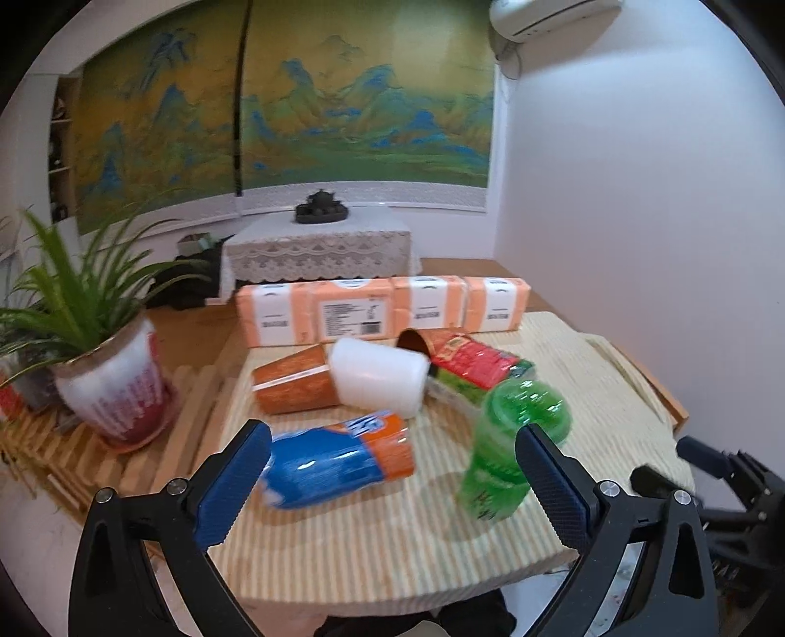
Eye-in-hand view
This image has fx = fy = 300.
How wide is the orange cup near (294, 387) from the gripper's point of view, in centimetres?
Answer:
6.1
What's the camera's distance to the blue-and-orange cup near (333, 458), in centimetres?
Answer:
21.1
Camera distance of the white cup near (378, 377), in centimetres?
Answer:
29.7
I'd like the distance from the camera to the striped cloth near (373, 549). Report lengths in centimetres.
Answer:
19.9
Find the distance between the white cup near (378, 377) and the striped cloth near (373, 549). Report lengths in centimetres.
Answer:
16.3
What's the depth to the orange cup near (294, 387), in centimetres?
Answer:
29.5
